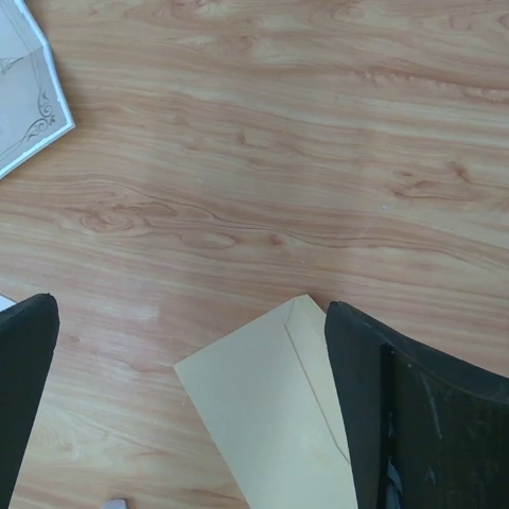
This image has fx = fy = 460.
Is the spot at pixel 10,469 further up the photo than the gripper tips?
no
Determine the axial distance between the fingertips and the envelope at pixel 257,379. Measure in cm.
6.7 cm
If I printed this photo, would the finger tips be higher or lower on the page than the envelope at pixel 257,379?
higher
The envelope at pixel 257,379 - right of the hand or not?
yes
